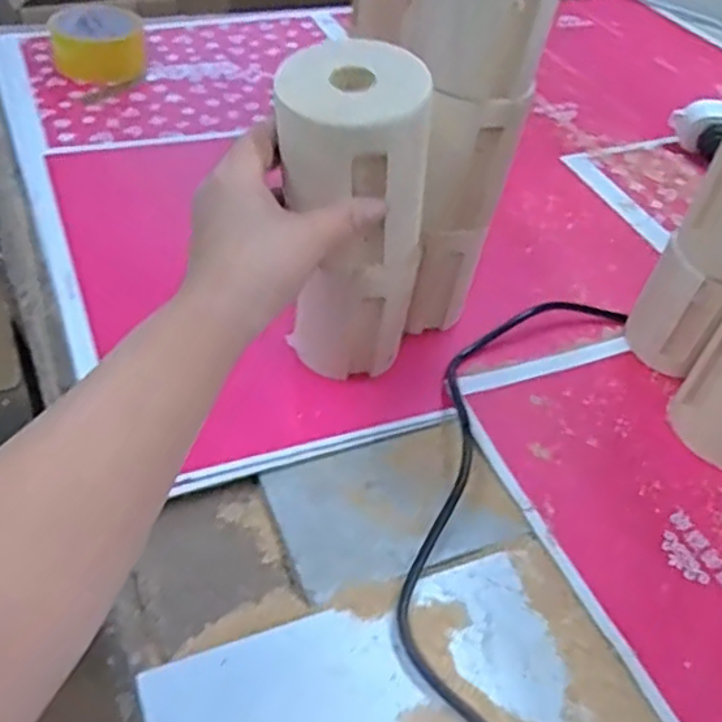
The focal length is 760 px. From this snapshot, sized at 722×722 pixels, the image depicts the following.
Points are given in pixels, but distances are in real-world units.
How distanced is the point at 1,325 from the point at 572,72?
757mm

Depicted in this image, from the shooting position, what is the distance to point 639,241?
71.9 centimetres

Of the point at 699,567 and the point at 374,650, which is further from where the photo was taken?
the point at 699,567

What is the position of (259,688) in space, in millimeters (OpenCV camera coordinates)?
(-53, 173, 399)

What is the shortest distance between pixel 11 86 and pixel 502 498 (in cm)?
69.9

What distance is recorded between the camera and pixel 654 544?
49.2cm

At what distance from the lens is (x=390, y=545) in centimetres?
47.5

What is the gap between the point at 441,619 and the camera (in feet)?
1.435

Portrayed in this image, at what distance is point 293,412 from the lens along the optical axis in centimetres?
53.1

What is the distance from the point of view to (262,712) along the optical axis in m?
0.392

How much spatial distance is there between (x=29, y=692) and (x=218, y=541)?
20.4 cm

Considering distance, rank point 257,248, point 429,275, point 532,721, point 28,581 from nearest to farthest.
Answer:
point 28,581
point 257,248
point 532,721
point 429,275

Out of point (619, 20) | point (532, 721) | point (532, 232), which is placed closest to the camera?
point (532, 721)

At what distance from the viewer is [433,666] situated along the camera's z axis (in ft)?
1.371

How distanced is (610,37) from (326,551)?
0.906m

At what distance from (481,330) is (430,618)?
0.250 m

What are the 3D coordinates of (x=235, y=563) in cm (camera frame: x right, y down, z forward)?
(-7.5, 12.1, 45.4)

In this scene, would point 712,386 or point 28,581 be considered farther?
point 712,386

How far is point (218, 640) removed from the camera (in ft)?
1.379

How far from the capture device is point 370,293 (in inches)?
19.20

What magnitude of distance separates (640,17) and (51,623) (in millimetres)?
1151

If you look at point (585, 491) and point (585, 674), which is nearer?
point (585, 674)

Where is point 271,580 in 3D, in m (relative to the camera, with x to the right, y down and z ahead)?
(-0.053, 0.131, 0.451)
